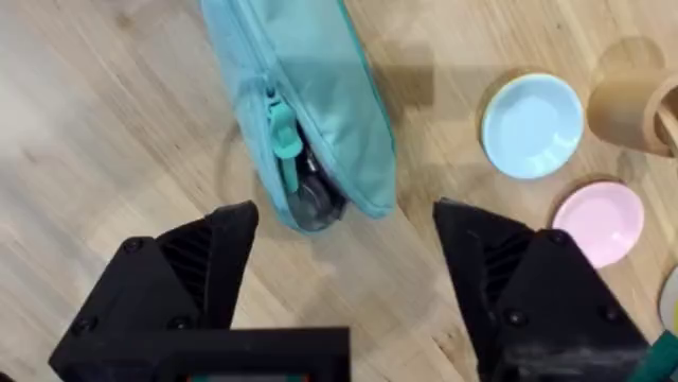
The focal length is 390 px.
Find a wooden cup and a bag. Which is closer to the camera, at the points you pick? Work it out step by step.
Wooden cup: at (636, 106), depth ~ 26.5 cm
Bag: at (307, 86), depth ~ 21.2 cm
Compare the depths: 21.2 < 26.5
Closer: bag
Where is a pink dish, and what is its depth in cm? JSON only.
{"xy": [600, 221], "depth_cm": 33.3}
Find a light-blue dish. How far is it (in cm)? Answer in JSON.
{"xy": [532, 125], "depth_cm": 30.4}
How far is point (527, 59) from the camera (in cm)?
29.8
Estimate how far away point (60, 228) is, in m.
0.317
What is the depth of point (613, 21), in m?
0.293
